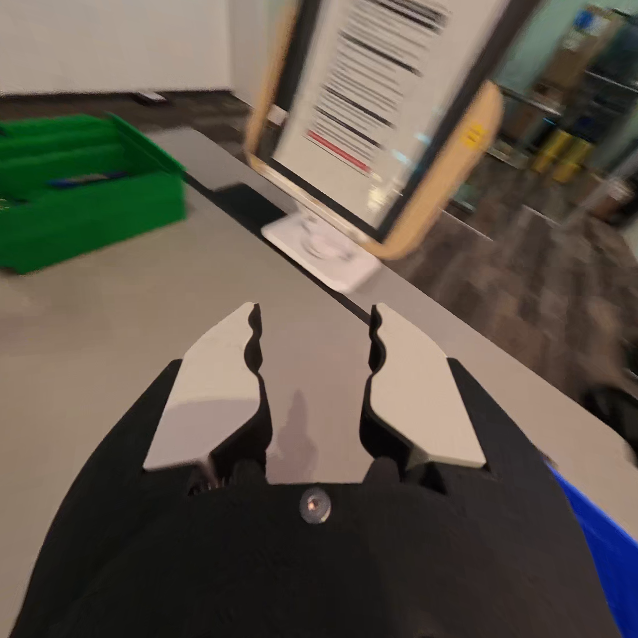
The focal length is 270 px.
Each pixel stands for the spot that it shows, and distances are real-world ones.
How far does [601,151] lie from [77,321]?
6.378m

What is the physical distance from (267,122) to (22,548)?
1.940 ft

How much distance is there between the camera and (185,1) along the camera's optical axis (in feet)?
7.408

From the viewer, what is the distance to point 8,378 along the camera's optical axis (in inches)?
12.19

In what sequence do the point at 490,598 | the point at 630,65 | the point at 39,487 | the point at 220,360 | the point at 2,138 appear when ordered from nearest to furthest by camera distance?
1. the point at 490,598
2. the point at 220,360
3. the point at 39,487
4. the point at 2,138
5. the point at 630,65

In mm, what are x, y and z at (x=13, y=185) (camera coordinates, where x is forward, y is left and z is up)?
(455, 519, 226)

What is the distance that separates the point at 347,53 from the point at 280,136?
139 millimetres

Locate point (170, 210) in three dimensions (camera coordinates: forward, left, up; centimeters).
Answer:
(49.7, 27.6, 20.2)

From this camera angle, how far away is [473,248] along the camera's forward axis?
2248 millimetres

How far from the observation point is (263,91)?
42.9 cm

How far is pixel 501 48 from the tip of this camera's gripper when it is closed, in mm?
364

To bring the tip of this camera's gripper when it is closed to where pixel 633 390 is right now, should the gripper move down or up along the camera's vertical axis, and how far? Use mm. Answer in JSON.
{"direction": "down", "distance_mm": 450}

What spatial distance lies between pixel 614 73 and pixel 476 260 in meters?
4.337

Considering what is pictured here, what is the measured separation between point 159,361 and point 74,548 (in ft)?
1.183

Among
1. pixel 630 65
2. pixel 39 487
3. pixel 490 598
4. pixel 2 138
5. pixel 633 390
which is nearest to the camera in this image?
pixel 490 598

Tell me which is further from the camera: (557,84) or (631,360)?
(557,84)

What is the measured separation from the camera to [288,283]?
20.00 inches

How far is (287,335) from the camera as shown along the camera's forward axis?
1.441 feet

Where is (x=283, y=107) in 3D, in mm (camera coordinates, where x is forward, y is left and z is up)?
(420, 56, 331)

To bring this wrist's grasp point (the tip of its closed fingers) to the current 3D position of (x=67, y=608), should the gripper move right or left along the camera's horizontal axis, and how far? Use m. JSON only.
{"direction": "left", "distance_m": 0.038}

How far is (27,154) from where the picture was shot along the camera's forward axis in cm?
44.8

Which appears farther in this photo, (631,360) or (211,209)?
(631,360)

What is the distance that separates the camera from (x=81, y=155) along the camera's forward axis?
499 mm

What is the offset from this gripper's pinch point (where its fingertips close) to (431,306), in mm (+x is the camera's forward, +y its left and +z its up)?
(423, -239, 20)

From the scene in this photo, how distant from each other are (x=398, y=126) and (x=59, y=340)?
522 millimetres

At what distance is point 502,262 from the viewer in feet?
7.354

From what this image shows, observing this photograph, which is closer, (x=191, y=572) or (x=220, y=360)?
(x=191, y=572)
